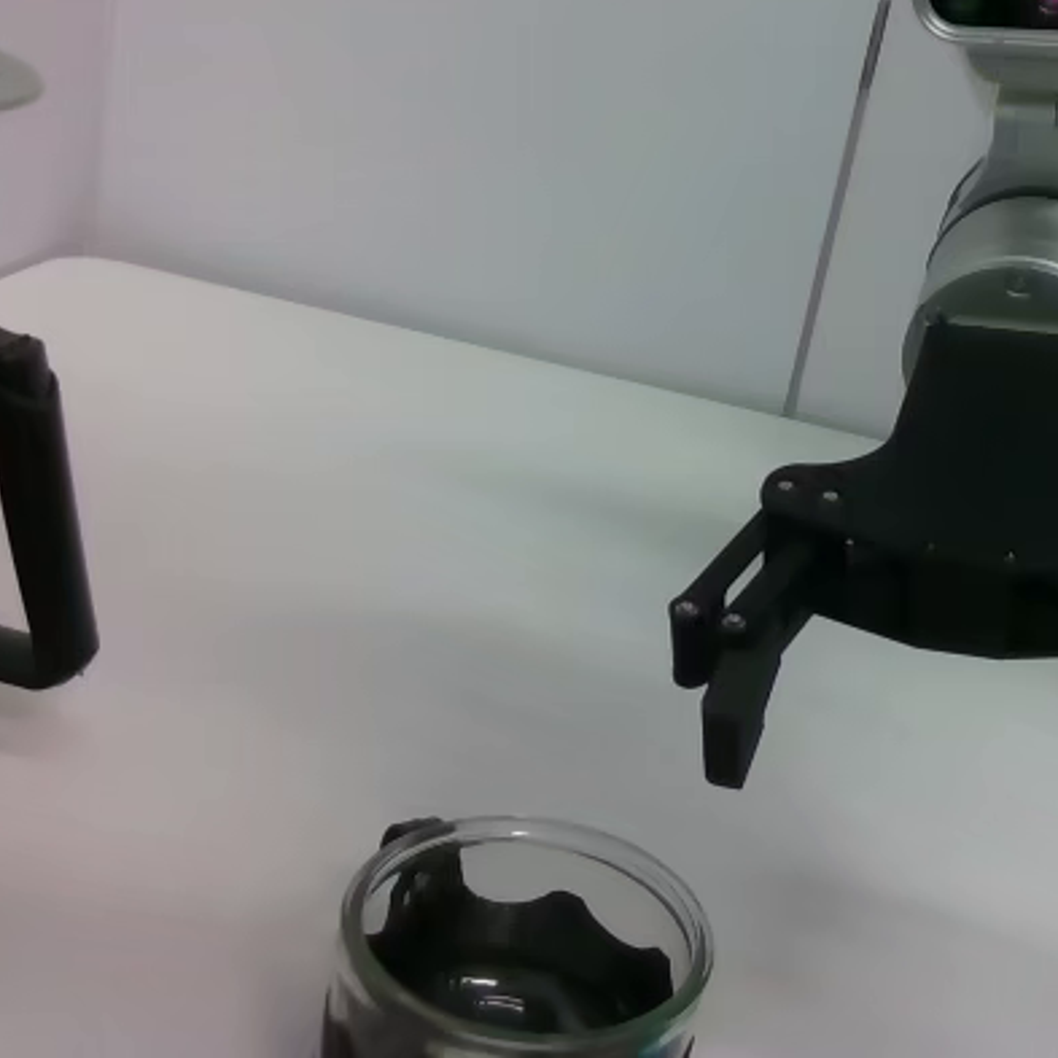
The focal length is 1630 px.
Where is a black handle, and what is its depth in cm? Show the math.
Pixel: (12, 405)
Edge pixels: (13, 684), (46, 360)
Size in the image = sqrt((46 - 13)**2 + (684 - 360)**2) = 326 px
True size ~ 8.7 cm
Depth = focal length * true size / size in the image = 1630 * 8.7 / 326 = 43.5 cm
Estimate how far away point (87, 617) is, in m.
0.430
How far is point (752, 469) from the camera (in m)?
0.766
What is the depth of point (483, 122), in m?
0.840
